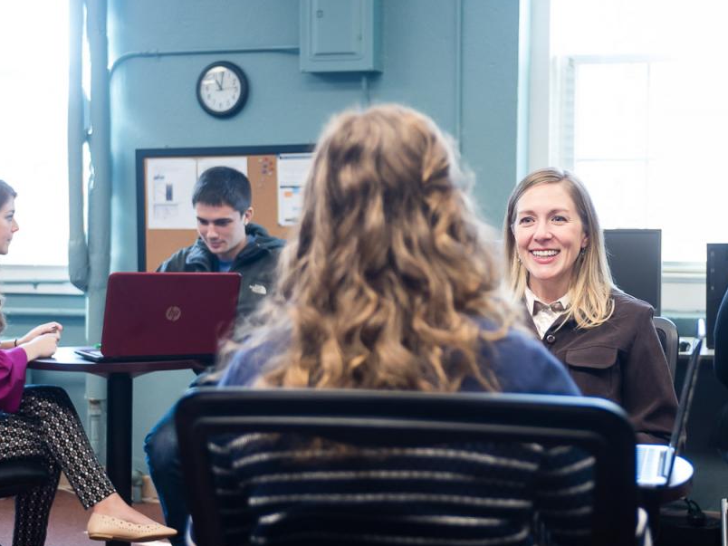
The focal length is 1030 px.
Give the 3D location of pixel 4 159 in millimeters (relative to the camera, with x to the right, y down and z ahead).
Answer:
(-1700, -536, 4974)

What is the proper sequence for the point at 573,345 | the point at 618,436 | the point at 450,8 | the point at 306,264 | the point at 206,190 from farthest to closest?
the point at 450,8 > the point at 206,190 > the point at 573,345 > the point at 306,264 > the point at 618,436

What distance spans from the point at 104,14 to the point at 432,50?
4.75ft

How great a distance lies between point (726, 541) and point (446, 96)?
206 centimetres

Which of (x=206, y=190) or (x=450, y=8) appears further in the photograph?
(x=450, y=8)

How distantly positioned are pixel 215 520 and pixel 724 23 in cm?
349

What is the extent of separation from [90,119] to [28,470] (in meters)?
2.07

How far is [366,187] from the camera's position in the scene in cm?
111

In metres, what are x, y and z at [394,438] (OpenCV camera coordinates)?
(0.03, 0.15, 0.92)

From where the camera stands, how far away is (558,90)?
4.15 meters

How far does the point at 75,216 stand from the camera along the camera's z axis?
14.6 feet

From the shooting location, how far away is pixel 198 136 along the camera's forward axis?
441 cm

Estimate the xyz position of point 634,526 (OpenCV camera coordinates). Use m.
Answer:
(0.25, 0.24, 0.95)

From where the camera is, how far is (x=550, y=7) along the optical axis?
13.4ft

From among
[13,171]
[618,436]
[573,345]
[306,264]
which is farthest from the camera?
[13,171]

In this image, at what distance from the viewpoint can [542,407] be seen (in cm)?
88

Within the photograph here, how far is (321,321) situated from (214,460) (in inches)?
7.2

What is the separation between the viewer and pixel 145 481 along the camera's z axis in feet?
14.5

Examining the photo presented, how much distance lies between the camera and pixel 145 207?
14.6 feet

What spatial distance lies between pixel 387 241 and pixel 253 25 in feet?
11.1

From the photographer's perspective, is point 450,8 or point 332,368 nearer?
point 332,368

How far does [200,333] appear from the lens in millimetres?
2793

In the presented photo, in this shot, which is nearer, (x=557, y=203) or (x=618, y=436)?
(x=618, y=436)
